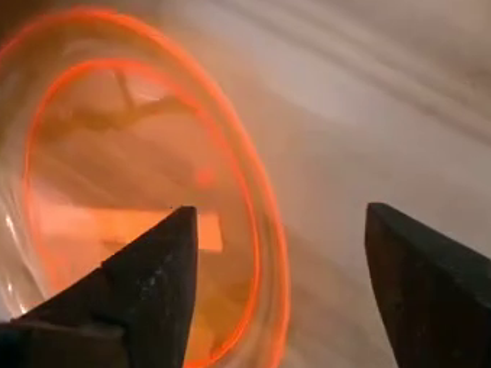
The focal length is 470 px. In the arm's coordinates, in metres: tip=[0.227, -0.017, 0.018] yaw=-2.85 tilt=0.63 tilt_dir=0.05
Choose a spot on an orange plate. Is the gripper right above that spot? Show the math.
Orange plate: pixel (109, 197)
Spot straight below the gripper: (339, 192)
Gap right in the picture ≈ -0.093 m
Gap up in the picture ≈ -0.019 m
Picture right, in the arm's axes = (cos(yaw), sin(yaw)) = (cos(-2.85), sin(-2.85)) = (-0.958, -0.287)
Picture up, in the arm's axes = (-sin(yaw), cos(yaw)) = (0.287, -0.958)
Move = gap right * picture right + gap up * picture up = -0.093 * (-0.958, -0.287) + (-0.019) * (0.287, -0.958) = (0.084, 0.045) m
Goal = tip + move = (0.227, -0.017) + (0.084, 0.045) = (0.311, 0.028) m
Length of the move = sqrt(0.084^2 + 0.045^2) = 0.095 m
Lined up (within 0.02 m)? 0.095 >= 0.02, so no
